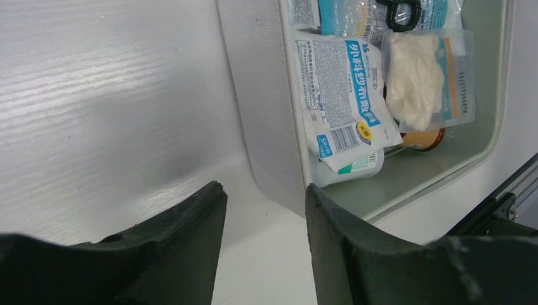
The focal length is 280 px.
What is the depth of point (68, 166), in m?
0.173
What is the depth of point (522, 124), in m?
0.508
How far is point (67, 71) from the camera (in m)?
0.165
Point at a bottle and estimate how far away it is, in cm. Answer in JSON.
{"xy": [365, 168], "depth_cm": 23.3}
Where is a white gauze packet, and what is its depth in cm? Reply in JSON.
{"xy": [350, 124], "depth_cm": 20.7}
